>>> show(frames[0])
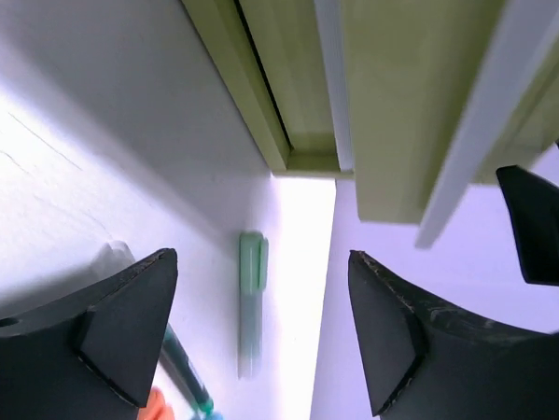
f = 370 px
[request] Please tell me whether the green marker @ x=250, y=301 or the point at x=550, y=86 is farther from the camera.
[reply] The green marker @ x=250, y=301.
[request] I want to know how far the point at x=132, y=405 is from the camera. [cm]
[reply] About 11 cm.
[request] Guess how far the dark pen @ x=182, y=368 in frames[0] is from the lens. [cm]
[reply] About 19 cm.
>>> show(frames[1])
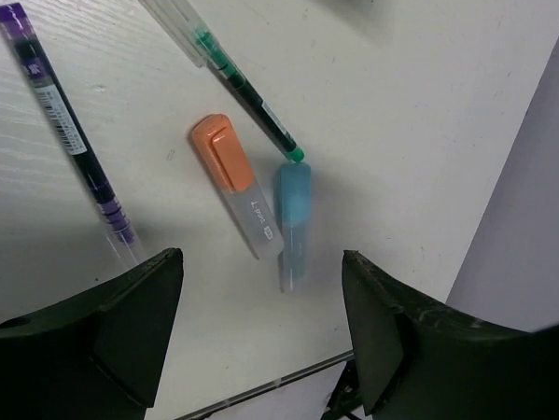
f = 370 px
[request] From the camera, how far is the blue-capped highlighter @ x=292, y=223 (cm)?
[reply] About 27 cm.
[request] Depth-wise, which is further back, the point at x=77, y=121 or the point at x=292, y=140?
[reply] The point at x=292, y=140.
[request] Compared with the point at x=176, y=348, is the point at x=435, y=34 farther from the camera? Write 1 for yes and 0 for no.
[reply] 1
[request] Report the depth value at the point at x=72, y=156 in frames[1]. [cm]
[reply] About 16 cm.
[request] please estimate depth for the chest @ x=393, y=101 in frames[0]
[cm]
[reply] About 17 cm.
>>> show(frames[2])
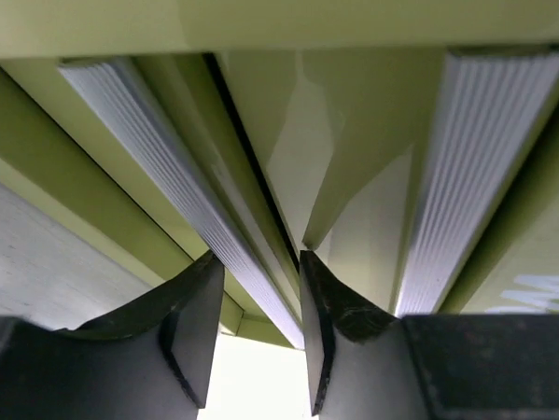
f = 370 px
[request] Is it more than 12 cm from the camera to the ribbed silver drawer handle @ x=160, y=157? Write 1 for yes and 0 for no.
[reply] 0
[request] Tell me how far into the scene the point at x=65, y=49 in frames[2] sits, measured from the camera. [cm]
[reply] About 6 cm.
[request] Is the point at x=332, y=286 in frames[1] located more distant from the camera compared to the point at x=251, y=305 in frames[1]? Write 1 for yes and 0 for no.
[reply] 1
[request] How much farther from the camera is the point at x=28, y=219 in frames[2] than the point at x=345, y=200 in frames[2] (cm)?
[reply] About 2 cm.
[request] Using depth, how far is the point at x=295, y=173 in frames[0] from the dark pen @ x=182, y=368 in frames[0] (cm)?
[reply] About 19 cm.
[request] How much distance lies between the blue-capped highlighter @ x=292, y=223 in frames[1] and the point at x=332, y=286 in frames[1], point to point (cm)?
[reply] About 13 cm.
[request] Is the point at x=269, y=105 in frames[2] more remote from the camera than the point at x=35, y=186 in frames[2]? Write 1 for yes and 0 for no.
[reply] 0
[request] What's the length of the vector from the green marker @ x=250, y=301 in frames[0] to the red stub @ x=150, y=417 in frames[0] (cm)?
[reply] About 14 cm.
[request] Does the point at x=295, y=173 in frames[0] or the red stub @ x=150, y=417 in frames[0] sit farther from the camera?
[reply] The point at x=295, y=173 in frames[0].
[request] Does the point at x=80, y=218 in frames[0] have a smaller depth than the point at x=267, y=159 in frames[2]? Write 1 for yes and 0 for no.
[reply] 0
